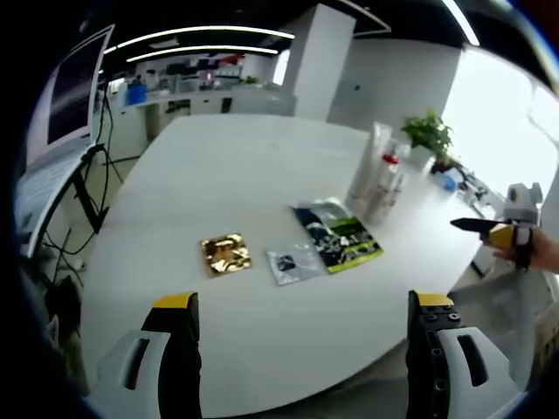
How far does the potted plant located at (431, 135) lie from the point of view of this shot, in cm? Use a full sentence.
The distance between the lens and the potted plant located at (431, 135) is 77.4 cm.

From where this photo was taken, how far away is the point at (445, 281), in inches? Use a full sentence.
In camera coordinates, the point at (445, 281) has a depth of 10.4 in.

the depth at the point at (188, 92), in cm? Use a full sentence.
Measured from the camera, the point at (188, 92) is 217.6 cm away.

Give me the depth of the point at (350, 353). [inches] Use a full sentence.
Looking through the camera, the point at (350, 353) is about 6.3 in away.

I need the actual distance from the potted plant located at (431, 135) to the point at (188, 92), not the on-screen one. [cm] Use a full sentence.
As the crow flies, the potted plant located at (431, 135) to the point at (188, 92) is 335.0 cm.

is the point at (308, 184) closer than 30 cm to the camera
no

